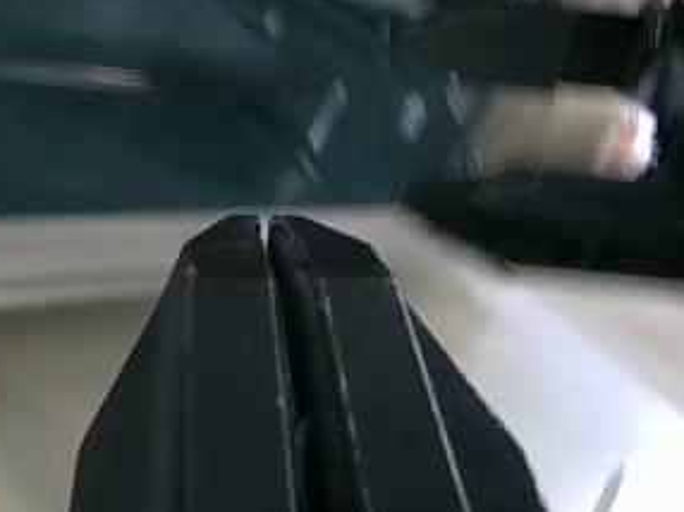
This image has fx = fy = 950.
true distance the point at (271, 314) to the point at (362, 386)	0.4 inches
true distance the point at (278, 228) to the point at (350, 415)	1.0 inches
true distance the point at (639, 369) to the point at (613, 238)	10.8 inches
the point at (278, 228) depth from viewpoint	3.4 inches
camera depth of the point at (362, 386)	2.6 inches
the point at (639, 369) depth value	18.1 inches
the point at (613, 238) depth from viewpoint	8.0 inches
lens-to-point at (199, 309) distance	2.8 inches
